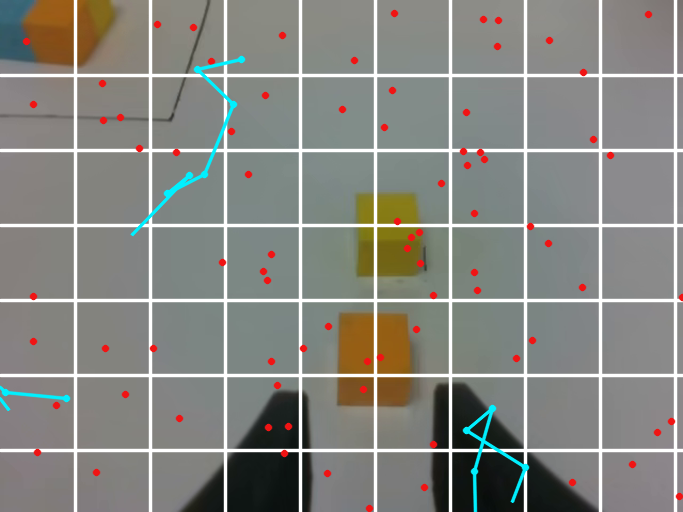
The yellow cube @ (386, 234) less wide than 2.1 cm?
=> No.
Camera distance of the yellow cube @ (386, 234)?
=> Around 40.7 cm.
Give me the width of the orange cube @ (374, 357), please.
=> Around 4.8 cm.
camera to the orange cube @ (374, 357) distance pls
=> Around 35.2 cm.
